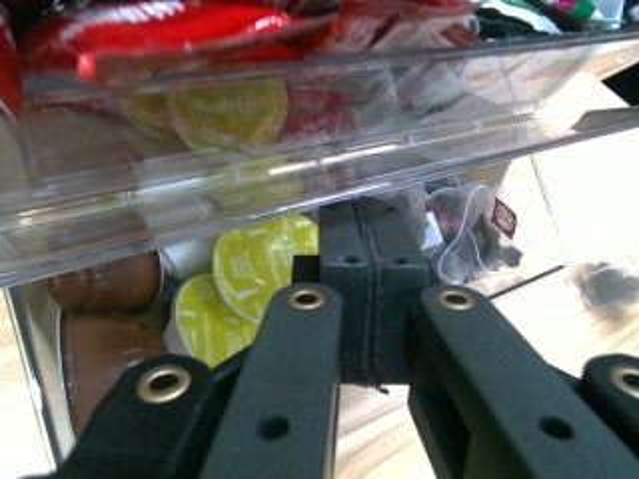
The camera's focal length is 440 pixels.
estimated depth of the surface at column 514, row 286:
0.228 metres
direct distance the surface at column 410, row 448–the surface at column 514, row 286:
0.108 metres
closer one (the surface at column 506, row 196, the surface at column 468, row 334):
the surface at column 468, row 334
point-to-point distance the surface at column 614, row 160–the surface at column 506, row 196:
0.279 metres
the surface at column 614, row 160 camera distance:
0.448 metres
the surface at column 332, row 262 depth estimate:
0.088 metres
